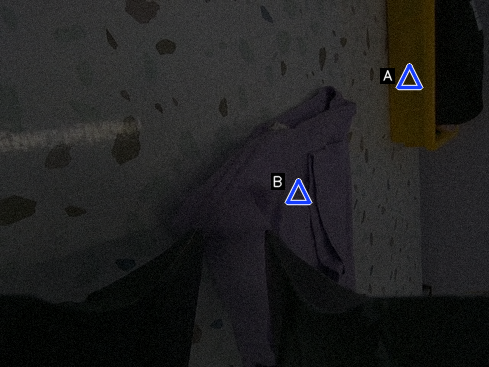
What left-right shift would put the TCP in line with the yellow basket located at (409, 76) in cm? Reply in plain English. 24.4 centimetres right, approximately.
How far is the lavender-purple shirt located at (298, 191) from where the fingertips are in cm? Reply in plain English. 11.5 centimetres away.
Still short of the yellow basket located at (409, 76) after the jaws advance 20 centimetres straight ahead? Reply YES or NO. YES
